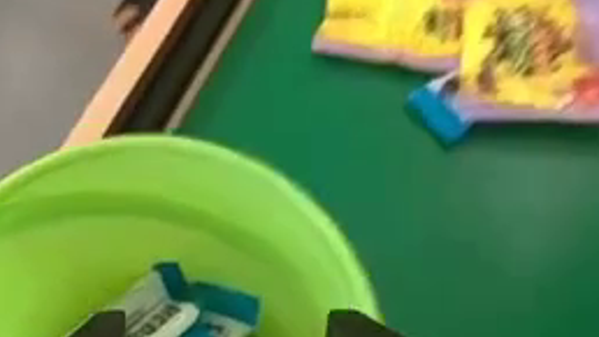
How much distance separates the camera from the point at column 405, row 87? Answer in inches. about 16.1 inches
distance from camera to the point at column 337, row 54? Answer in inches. about 16.2 inches
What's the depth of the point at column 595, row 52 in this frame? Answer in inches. about 15.9 inches
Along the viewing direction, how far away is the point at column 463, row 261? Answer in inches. about 14.3 inches
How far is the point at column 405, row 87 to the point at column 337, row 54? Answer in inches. about 1.5 inches
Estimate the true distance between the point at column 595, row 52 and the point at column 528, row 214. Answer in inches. about 3.6 inches
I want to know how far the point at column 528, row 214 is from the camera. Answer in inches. about 14.9 inches
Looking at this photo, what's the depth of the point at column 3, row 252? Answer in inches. about 10.0 inches
